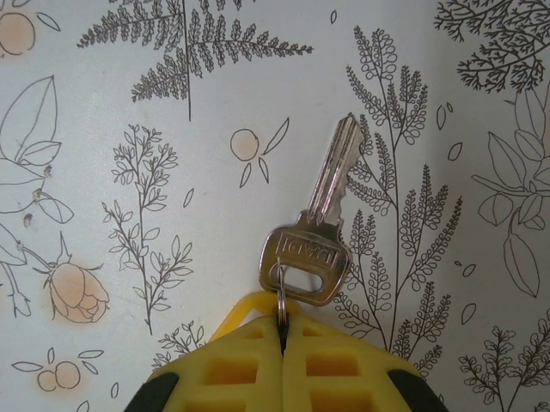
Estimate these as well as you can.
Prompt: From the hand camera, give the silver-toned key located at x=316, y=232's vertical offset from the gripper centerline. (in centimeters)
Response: up 2.5

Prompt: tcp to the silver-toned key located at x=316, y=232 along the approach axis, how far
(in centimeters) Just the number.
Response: 1.3

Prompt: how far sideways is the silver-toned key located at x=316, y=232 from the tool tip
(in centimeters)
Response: right 1.0

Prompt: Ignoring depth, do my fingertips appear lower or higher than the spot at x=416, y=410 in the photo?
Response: higher

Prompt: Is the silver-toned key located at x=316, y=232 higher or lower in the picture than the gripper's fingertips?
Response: higher

